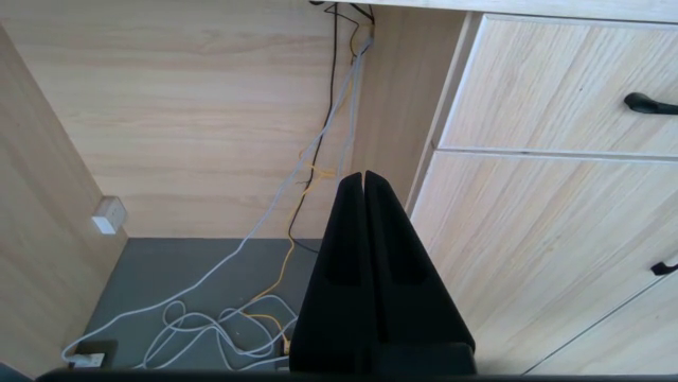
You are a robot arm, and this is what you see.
The distance between the lens and the spot at pixel (634,216) is 18.9in.
The segment joining the spot at pixel (541,221) and the spot at pixel (634,216) has a length of 5.1in.
Looking through the camera, the spot at pixel (105,17) is about 27.8in away.
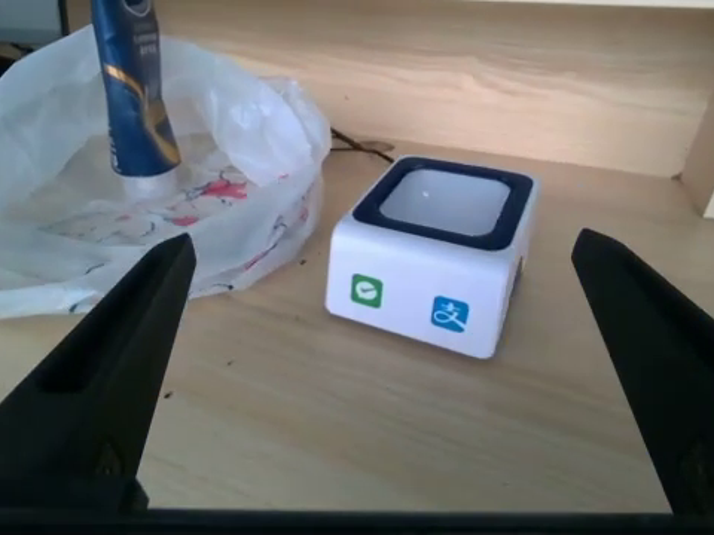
The distance between the lens and the spot at pixel (200,30) is 24.7in.
The segment joining the spot at pixel (2,122) and the spot at pixel (207,445) has a length of 12.5in.
Looking through the camera, the spot at pixel (711,91) is about 18.1in away.
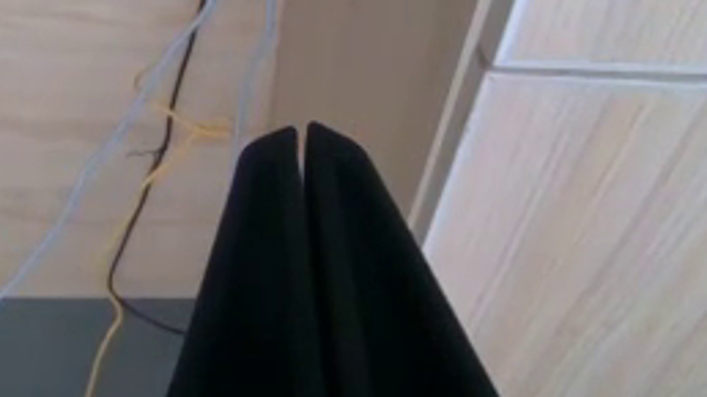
The distance between the lens and the spot at pixel (316,36) is 27.3in.
The segment joining the spot at pixel (157,223) and the spot at pixel (198,198) has a length of 2.7in.
Looking through the camera, the spot at pixel (198,198) is about 42.9in away.
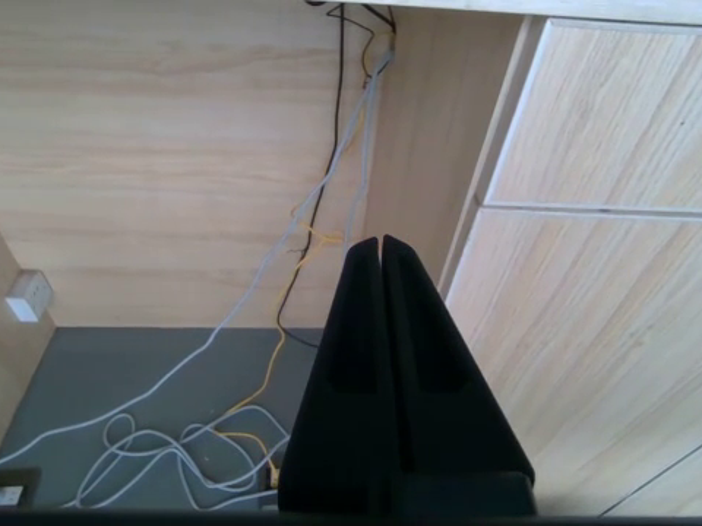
The distance between the lens and the spot at pixel (37,357) is 44.3in.
The segment joining the spot at pixel (151,168) and the spot at pixel (37,357) has a length of 22.9in.
Looking through the camera, the spot at pixel (151,168) is about 35.3in away.
